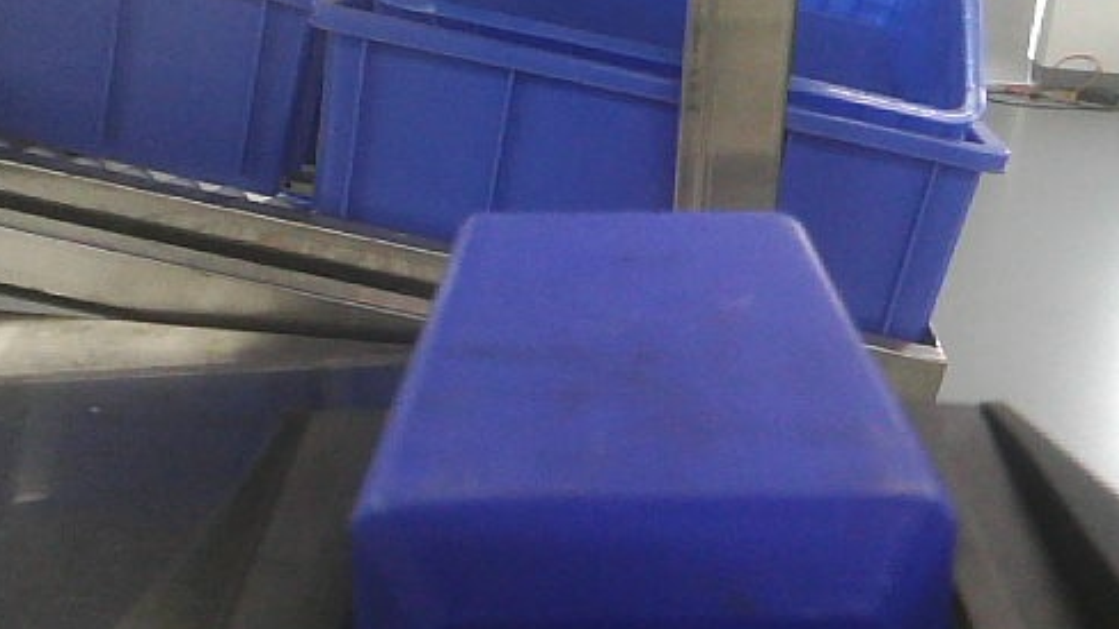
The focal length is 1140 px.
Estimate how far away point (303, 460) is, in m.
0.10
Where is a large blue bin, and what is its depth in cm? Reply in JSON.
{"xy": [653, 531], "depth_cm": 7.2}
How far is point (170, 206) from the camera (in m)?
0.77
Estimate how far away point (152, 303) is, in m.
0.75
